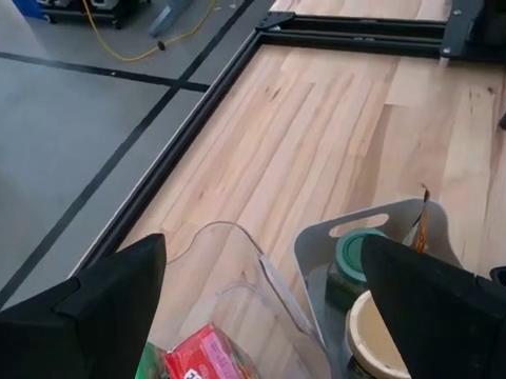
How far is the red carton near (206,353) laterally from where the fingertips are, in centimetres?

left 2.9 cm

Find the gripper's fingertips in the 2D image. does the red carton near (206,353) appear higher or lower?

lower

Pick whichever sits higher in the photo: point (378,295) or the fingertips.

the fingertips

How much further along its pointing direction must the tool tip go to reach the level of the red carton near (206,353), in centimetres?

around 7.7 cm

